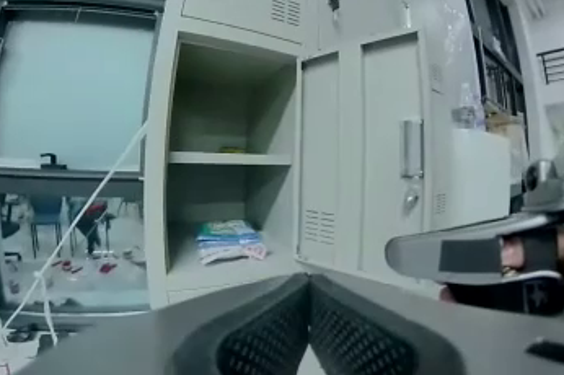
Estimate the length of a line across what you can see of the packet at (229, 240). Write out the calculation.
Physical size ≈ 12.8 cm
Endpoints: (196, 244), (261, 237)
Size in the image = √((261 − 196)² + (244 − 237)²) = 65 px
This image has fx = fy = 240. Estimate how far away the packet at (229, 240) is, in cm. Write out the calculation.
Distance from the camera = focal length × physical size ÷ size in the image = 240 × 12.8 ÷ 65 = 47.3 cm
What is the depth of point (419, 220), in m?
0.356
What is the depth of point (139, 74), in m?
0.969
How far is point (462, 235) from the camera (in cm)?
12.3
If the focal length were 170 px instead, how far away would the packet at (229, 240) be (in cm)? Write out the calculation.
Distance from the camera = focal length × physical size ÷ size in the image = 170 × 12.8 ÷ 65 = 33.5 cm
